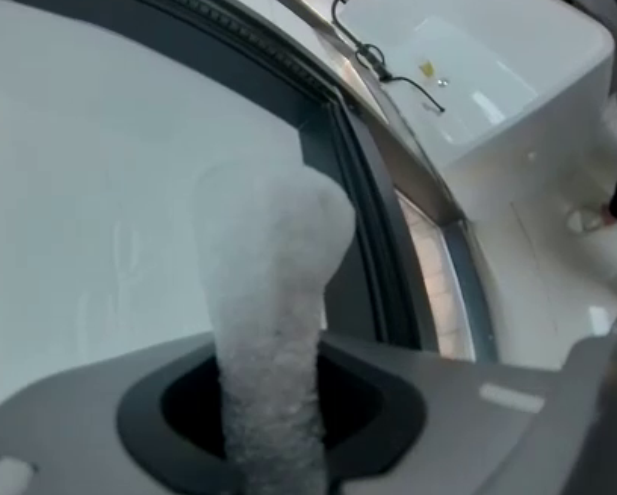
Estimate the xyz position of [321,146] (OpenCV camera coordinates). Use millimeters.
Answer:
(22, -138, 298)

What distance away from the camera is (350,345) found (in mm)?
86

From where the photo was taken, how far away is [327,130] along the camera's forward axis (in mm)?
295

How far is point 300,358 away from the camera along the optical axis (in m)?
0.083

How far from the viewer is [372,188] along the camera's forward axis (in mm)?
253

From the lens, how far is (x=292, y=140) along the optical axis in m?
0.307

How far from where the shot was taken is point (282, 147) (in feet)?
0.930

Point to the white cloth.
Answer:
(268, 271)

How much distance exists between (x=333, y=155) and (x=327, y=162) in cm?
1.2

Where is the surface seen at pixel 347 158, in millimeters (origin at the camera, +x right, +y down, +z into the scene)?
(50, -108, 272)

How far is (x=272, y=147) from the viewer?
0.878 feet

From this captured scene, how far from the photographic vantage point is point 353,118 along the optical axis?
307 millimetres
